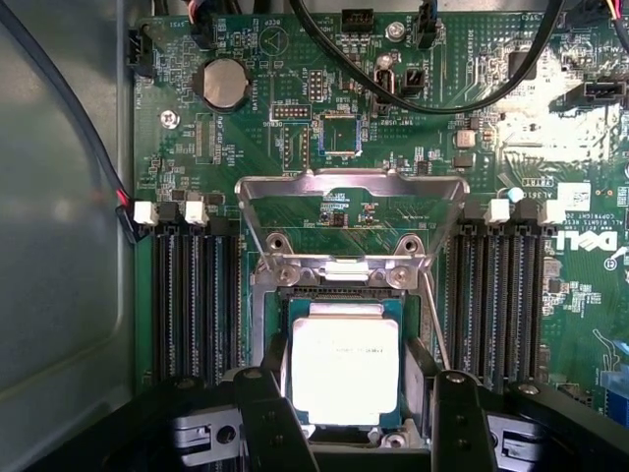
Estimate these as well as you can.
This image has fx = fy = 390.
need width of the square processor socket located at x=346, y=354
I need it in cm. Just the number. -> 3.9
